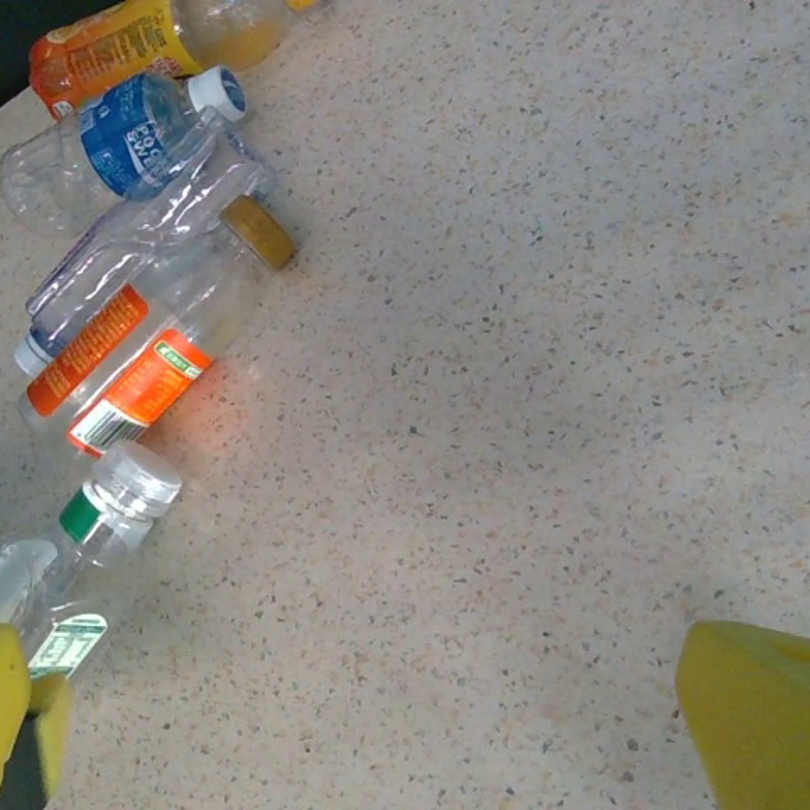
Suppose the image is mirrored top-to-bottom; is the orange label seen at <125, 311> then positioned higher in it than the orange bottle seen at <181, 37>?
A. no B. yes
B
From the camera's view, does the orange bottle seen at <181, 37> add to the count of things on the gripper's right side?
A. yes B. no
B
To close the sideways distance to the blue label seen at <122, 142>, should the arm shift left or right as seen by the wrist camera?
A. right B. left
B
